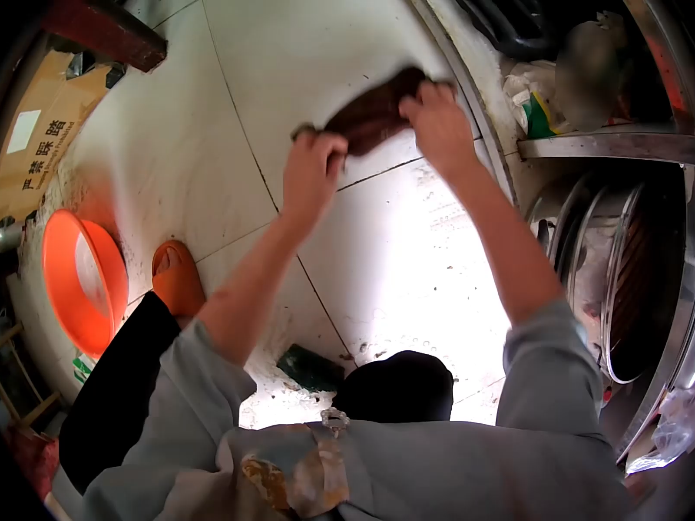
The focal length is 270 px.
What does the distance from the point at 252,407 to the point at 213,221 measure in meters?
0.44

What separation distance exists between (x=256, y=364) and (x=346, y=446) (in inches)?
16.22

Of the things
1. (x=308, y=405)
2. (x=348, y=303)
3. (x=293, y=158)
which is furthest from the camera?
(x=308, y=405)

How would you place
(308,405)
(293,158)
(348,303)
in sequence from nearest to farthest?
1. (293,158)
2. (348,303)
3. (308,405)

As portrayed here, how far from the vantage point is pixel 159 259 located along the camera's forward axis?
0.43 m

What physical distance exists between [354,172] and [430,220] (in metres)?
0.16

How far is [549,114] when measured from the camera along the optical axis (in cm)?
28.0

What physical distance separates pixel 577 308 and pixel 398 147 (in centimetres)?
39.4

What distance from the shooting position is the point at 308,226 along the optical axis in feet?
0.98

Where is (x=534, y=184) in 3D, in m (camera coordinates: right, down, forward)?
(0.330, -0.137, 0.377)

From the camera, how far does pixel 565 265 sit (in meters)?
0.31

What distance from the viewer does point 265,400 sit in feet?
1.81

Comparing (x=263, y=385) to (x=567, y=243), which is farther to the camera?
(x=263, y=385)

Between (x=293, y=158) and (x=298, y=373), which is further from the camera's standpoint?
(x=298, y=373)

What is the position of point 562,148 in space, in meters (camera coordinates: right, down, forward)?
(0.295, -0.158, 0.257)

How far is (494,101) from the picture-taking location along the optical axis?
13.38 inches

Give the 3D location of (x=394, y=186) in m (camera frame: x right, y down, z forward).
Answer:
(0.081, -0.129, 0.451)

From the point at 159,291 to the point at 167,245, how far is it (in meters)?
0.09

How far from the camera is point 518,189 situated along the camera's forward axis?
14.92 inches

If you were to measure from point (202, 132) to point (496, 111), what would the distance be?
520 millimetres

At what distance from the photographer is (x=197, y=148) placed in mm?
410

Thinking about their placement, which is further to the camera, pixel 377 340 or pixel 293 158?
pixel 377 340

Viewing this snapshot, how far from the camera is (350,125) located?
32.3 cm
